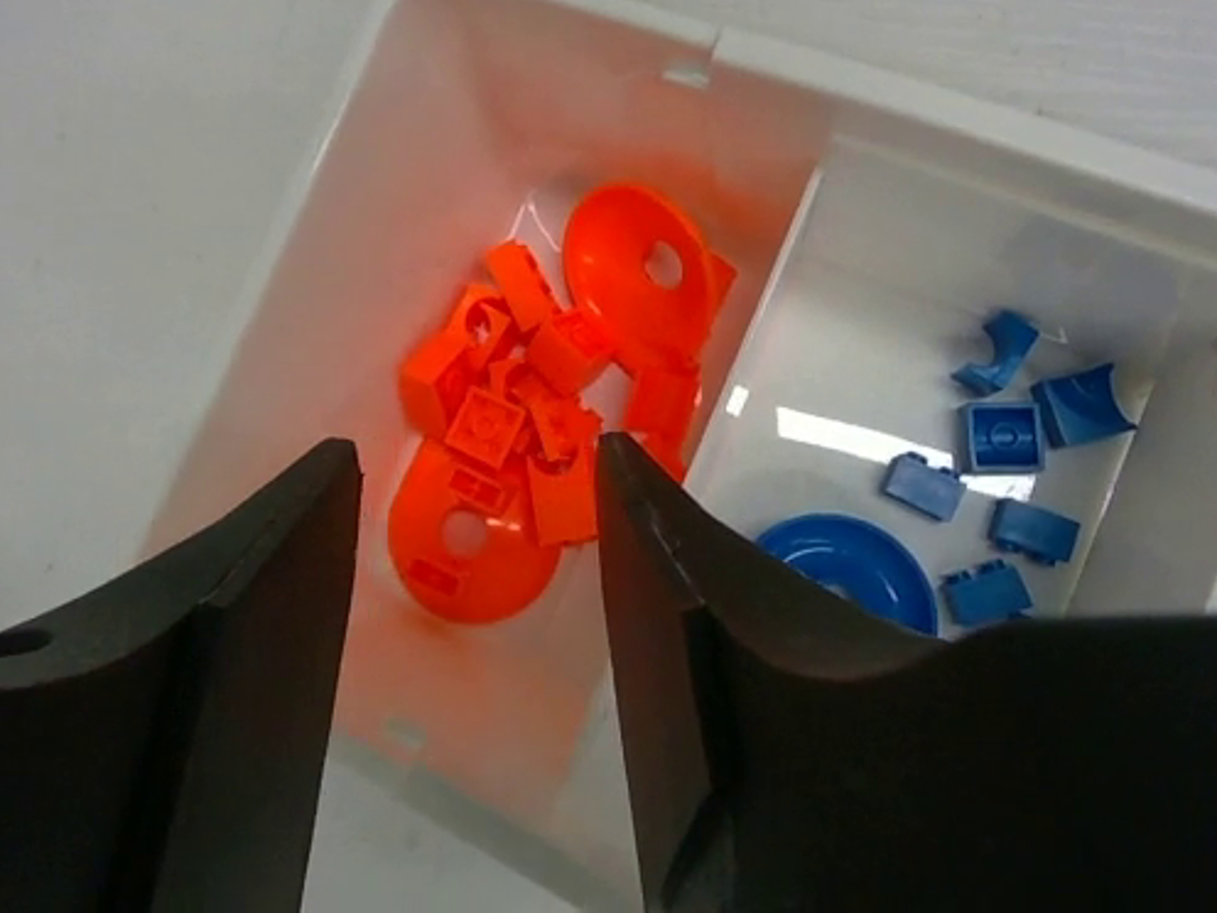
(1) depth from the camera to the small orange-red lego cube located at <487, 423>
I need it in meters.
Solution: Maybe 0.240m.
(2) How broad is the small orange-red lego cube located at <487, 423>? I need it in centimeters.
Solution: Just about 1.6cm.
